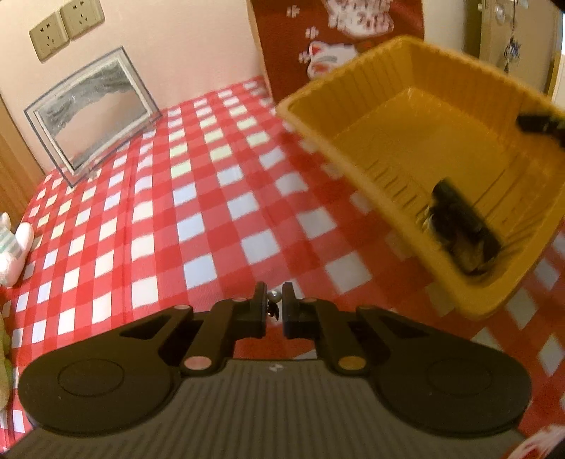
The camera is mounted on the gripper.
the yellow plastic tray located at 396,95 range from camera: 29 cm
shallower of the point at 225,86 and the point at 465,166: the point at 465,166
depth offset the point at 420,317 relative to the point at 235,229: -8 cm
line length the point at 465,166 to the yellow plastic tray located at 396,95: 14 cm
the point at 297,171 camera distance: 27 cm
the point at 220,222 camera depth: 24 cm
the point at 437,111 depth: 25 cm
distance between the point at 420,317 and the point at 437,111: 24 cm
